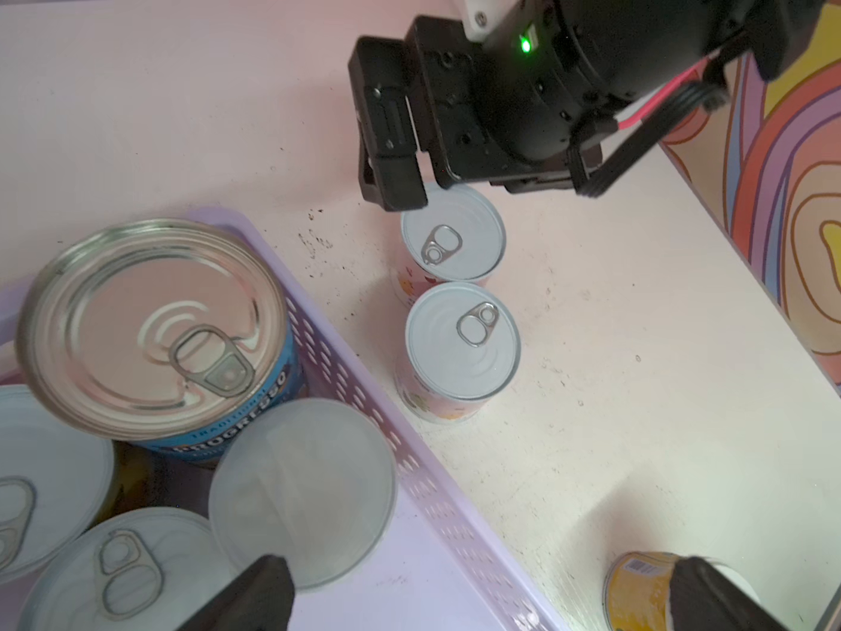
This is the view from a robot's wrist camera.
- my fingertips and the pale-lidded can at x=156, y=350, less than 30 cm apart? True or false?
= true
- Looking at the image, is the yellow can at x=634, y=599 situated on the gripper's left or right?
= right
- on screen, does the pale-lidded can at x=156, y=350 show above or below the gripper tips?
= above
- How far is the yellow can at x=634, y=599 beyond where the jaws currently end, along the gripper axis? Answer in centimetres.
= 10
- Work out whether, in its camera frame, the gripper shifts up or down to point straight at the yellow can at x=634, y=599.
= down
